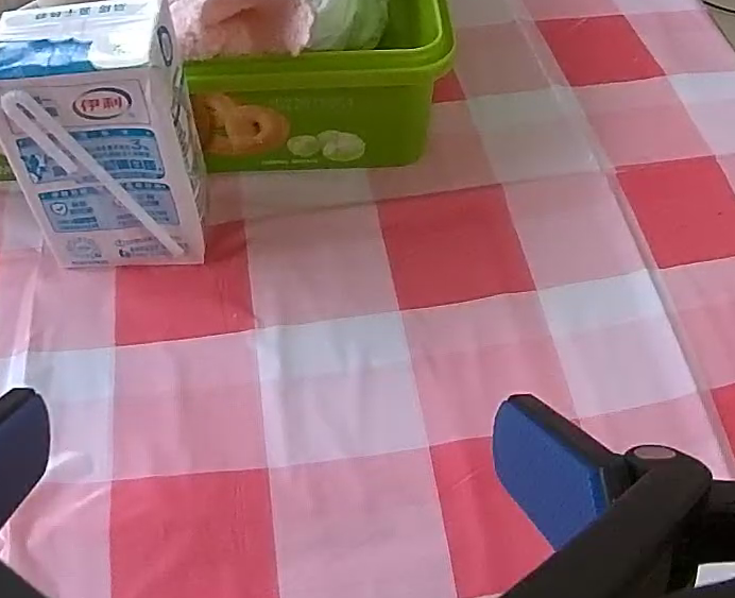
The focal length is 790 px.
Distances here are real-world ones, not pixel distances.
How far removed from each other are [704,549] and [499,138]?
278 millimetres

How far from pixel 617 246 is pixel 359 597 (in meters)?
0.170

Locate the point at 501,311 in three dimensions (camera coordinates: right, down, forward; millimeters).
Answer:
(51, 5, 296)

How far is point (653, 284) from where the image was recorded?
301 millimetres

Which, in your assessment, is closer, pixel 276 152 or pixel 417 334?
pixel 417 334

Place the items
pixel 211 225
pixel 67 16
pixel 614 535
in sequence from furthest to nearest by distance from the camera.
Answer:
pixel 211 225, pixel 67 16, pixel 614 535

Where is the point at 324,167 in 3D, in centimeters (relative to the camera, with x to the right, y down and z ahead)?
(-1.8, -5.6, 33.6)

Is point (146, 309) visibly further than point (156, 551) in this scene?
Yes

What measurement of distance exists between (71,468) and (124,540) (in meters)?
0.034

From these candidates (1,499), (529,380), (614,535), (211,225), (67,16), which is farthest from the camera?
(211,225)

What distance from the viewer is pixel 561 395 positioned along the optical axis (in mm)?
275

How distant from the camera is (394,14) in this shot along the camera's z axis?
39.4cm

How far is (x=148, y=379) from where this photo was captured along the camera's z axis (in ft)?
0.921

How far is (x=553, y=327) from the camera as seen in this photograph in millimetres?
291

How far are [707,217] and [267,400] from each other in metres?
0.200

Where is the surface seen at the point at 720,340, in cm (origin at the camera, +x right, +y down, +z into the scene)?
(13.7, 1.8, 28.5)

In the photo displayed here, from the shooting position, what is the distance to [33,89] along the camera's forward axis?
0.757ft

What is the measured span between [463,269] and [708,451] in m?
0.117

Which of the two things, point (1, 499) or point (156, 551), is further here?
point (156, 551)

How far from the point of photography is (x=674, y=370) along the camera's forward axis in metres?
0.279

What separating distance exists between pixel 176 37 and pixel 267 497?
0.163m

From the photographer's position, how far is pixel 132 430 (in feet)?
0.880

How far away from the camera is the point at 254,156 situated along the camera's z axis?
1.073ft
